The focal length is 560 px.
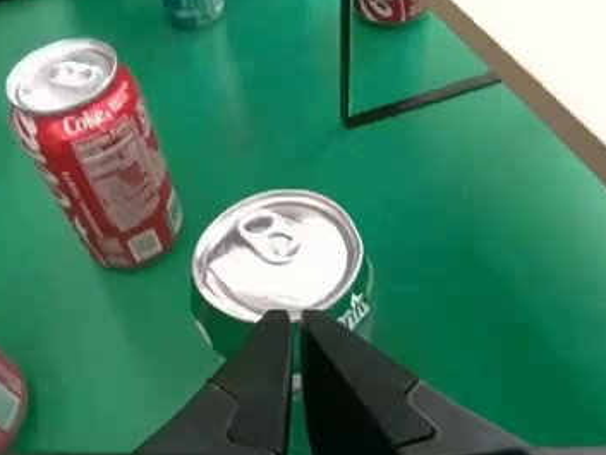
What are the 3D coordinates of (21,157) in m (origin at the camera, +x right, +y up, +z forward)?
(-0.212, 0.053, 0.404)

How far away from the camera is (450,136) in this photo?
0.389 metres

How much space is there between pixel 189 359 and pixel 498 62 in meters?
0.203

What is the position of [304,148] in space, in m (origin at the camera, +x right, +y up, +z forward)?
(0.000, 0.054, 0.391)

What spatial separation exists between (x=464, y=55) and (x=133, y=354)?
1.070 ft

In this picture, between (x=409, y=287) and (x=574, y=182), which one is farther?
(x=574, y=182)

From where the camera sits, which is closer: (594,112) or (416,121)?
(594,112)

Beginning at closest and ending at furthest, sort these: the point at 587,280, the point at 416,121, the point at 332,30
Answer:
the point at 587,280, the point at 416,121, the point at 332,30

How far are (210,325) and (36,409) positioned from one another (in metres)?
0.163

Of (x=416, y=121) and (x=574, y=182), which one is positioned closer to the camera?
(x=574, y=182)

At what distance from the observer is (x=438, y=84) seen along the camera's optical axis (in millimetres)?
422

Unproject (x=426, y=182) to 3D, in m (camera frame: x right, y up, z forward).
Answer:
(0.078, 0.028, 0.365)

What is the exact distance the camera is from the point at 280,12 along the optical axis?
0.501 meters

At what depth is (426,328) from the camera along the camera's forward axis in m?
0.300

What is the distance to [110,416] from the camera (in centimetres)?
27.6

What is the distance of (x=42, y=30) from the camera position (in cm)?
51.5

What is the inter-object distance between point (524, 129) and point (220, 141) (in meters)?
0.207

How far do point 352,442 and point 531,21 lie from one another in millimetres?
193

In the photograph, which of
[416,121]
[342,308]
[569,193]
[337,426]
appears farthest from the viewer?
[416,121]

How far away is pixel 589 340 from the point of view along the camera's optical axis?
11.49 inches

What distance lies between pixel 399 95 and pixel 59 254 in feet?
0.862

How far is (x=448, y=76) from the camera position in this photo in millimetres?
428

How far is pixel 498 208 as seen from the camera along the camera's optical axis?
1.142 feet
